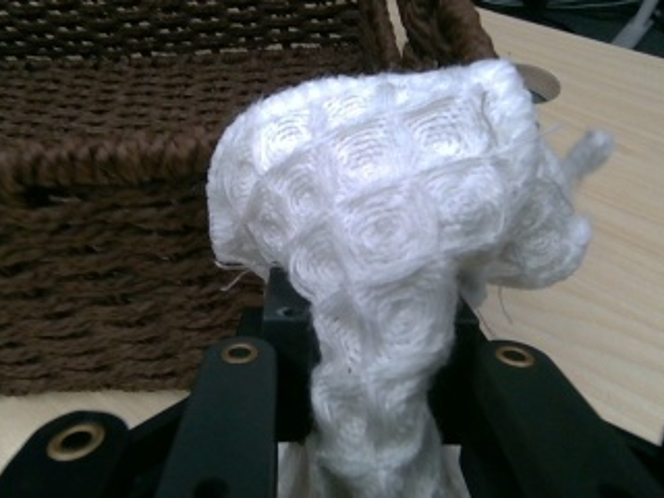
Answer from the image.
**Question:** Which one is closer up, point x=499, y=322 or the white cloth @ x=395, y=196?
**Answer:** the white cloth @ x=395, y=196

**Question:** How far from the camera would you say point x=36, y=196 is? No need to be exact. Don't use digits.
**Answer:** one hundred millimetres

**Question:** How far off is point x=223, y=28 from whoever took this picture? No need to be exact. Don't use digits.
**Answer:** three hundred twenty-three millimetres

